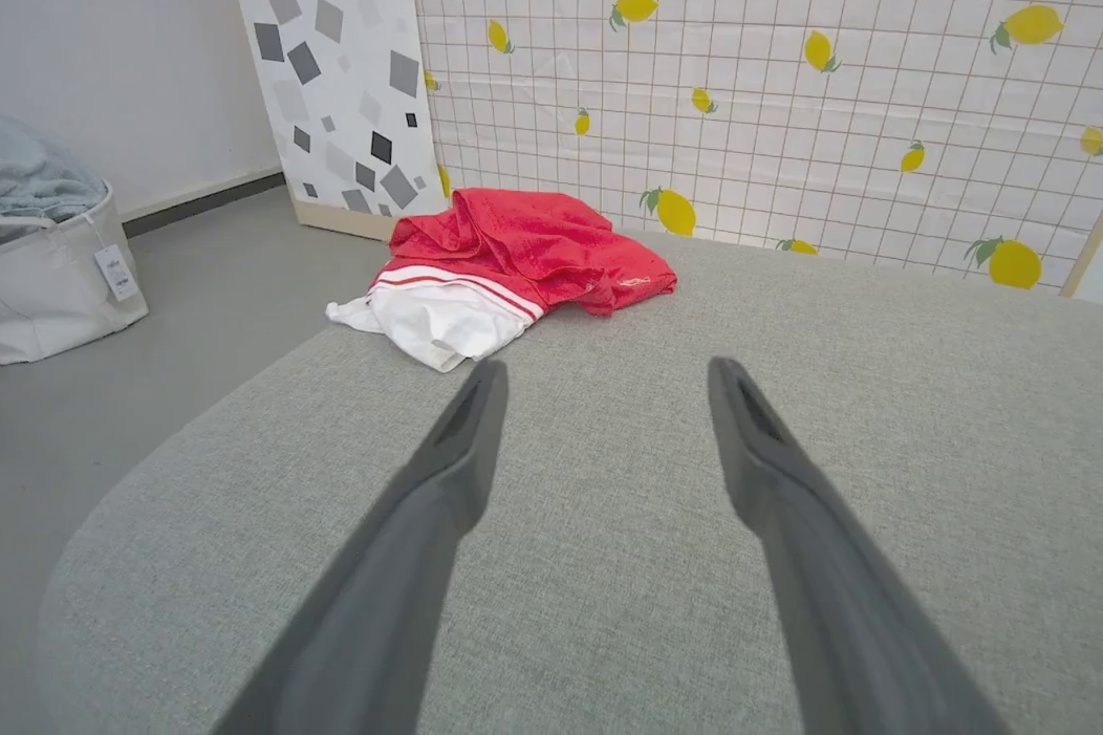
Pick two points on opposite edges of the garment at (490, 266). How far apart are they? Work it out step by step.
True size ≈ 23.4 cm
Edge pixels: (333, 321), (610, 226)
Apparent size = √((610 − 333)² + (321 − 226)²) = 293 px
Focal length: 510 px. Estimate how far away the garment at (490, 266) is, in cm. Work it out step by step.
Depth = focal length × true size ÷ apparent size = 510 × 23.4 ÷ 293 = 40.7 cm
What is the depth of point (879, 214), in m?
0.88
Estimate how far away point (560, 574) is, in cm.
21.8
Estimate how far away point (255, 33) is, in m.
1.18
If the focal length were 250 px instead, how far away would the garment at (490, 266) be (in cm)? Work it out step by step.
Depth = focal length × true size ÷ apparent size = 250 × 23.4 ÷ 293 = 20.0 cm
